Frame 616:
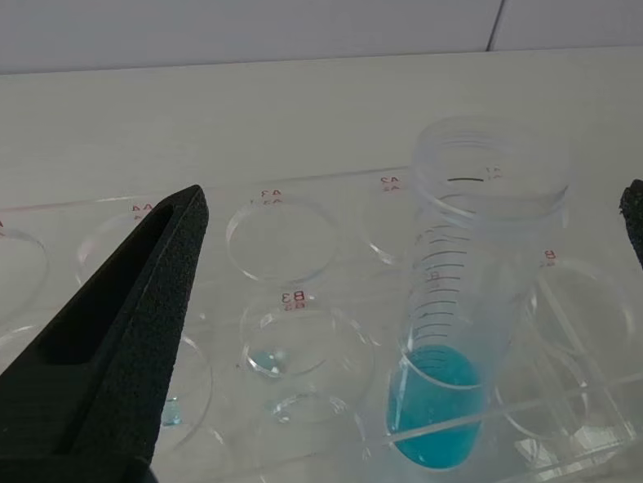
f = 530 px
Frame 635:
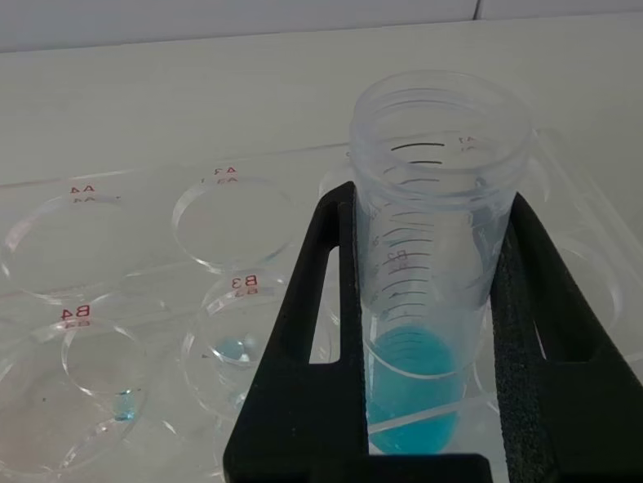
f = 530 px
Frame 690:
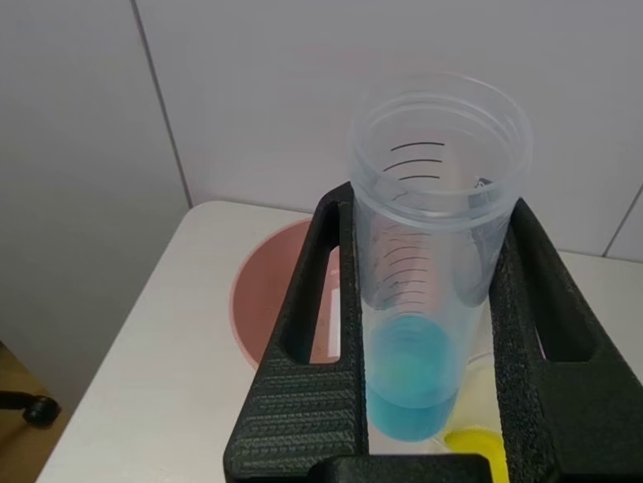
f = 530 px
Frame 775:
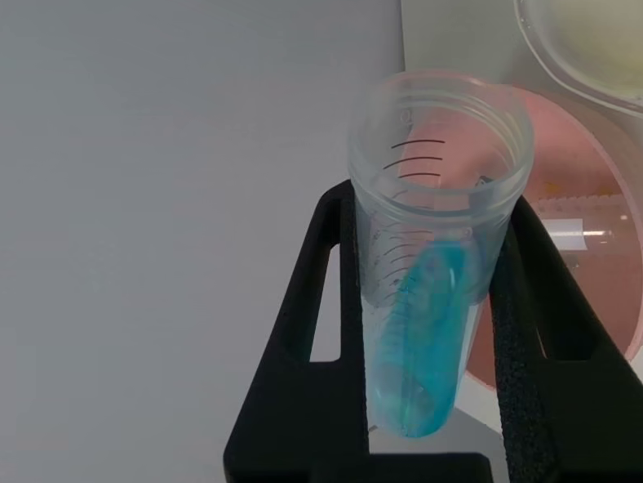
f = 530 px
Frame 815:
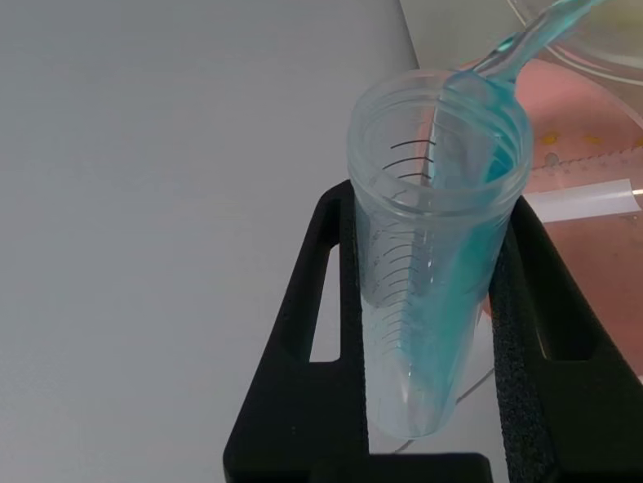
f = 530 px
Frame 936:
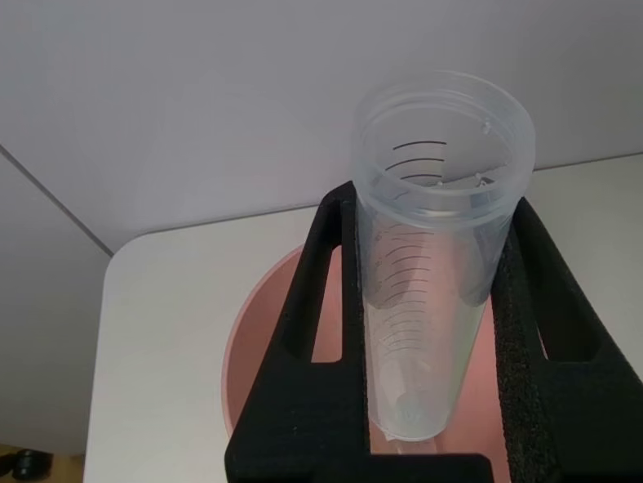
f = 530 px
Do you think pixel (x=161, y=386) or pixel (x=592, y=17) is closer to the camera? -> Pixel (x=592, y=17).
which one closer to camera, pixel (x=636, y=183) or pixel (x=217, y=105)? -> Pixel (x=217, y=105).
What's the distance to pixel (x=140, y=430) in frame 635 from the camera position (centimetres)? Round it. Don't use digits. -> Eighteen centimetres.
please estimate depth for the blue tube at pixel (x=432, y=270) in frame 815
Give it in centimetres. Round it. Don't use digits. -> Eleven centimetres.
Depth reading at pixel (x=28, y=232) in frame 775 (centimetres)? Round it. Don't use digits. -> Twenty-seven centimetres.
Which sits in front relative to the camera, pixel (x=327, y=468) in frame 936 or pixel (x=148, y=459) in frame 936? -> Pixel (x=327, y=468) in frame 936.
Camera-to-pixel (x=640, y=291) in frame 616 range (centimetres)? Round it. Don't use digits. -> Twenty-three centimetres.
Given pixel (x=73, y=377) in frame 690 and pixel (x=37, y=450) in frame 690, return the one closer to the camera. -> Pixel (x=73, y=377) in frame 690.
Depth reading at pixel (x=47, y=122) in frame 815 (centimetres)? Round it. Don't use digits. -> Twenty-five centimetres.
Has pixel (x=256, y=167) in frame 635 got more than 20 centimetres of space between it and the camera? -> Yes.
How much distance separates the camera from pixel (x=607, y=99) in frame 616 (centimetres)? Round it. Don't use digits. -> Thirty-two centimetres.
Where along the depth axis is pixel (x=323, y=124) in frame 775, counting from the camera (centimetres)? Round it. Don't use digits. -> Thirty-four centimetres.
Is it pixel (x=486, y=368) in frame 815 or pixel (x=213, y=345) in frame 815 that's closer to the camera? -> Pixel (x=213, y=345) in frame 815.
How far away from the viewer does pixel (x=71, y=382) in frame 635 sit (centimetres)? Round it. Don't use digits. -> Eighteen centimetres.
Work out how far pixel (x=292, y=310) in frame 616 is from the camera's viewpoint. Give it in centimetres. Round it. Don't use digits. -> Twenty-two centimetres.
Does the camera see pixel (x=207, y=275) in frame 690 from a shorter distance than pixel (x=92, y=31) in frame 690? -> No.
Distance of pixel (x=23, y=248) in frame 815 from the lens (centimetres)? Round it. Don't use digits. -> Twenty-six centimetres.
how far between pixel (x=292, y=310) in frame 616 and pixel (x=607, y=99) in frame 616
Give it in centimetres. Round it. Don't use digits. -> Twenty-six centimetres.
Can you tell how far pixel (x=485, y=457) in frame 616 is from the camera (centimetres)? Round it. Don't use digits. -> Nineteen centimetres.
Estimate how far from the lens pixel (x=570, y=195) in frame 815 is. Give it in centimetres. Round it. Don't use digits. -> Twenty-two centimetres.
